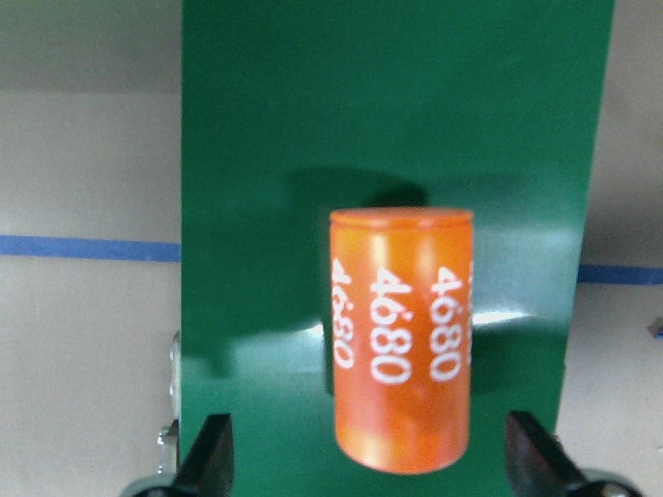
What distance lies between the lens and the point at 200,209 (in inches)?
6.66

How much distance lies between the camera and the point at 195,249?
0.562 feet

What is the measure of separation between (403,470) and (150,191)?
0.568 feet

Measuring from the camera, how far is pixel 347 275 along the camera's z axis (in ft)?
0.49

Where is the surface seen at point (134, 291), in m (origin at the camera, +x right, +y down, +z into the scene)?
(-0.103, 0.022, 0.245)

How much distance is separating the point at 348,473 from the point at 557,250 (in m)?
0.12

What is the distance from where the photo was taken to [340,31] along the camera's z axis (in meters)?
0.16

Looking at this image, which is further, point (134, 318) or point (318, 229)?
point (134, 318)

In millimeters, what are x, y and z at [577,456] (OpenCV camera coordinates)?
(140, 121, 276)

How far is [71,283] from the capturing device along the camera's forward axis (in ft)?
0.80

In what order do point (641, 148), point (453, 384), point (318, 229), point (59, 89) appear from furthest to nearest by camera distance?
point (641, 148)
point (59, 89)
point (318, 229)
point (453, 384)

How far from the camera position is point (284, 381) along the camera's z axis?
0.18m

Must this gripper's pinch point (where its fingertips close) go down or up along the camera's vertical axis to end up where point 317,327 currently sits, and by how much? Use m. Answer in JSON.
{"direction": "up", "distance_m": 0.029}

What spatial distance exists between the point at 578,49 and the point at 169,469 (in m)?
0.27

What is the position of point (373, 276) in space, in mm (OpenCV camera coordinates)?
(11, 9, 143)

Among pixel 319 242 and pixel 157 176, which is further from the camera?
pixel 157 176

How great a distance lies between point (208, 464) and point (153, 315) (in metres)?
0.14

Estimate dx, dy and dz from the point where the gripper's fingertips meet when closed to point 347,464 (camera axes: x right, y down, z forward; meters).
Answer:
(-0.007, 0.027, 0.029)

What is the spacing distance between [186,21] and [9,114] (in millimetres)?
127

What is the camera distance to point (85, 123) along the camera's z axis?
0.756 ft

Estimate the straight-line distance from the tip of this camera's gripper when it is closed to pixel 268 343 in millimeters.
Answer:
47

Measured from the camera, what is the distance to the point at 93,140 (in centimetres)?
23.2

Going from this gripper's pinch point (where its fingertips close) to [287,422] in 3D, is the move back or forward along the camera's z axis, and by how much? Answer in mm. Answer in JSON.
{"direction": "forward", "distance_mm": 24}

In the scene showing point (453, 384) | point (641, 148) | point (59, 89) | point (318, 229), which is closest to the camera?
point (453, 384)

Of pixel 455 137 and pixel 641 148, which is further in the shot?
pixel 641 148

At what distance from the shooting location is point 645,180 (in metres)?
0.25
